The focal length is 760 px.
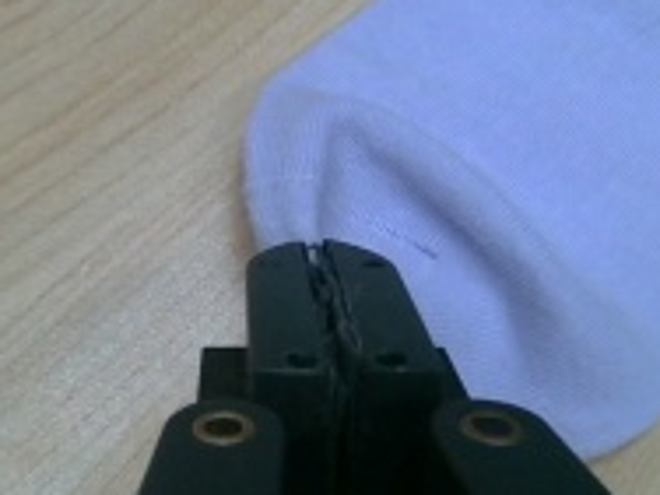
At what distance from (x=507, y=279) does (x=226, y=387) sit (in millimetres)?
45

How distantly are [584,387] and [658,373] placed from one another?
1.4 cm

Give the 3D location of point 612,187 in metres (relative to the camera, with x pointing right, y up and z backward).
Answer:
(0.043, 0.009, -0.124)

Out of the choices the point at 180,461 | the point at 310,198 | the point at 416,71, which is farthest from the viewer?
the point at 416,71

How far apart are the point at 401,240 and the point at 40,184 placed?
0.06 m

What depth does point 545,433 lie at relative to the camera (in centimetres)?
7.2

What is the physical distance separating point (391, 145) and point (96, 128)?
0.05 m

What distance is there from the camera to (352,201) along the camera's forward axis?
0.11 meters

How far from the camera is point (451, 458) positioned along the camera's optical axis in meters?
0.07

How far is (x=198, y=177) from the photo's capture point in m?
0.13

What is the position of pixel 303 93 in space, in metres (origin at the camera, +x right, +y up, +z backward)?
(-0.004, 0.024, -0.119)

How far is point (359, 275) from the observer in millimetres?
91

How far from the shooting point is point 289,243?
0.10m

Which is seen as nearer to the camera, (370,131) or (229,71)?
(370,131)

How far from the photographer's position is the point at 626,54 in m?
0.14

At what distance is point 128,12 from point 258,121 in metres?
0.04

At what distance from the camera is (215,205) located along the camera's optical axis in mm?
124

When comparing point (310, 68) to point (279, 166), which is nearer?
point (279, 166)

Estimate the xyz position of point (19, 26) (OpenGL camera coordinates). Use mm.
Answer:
(-56, 40, -131)

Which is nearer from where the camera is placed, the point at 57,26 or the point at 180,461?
the point at 180,461

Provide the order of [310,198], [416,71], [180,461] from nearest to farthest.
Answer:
[180,461] → [310,198] → [416,71]

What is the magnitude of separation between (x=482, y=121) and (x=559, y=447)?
0.07 meters

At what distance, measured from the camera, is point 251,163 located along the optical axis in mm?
115
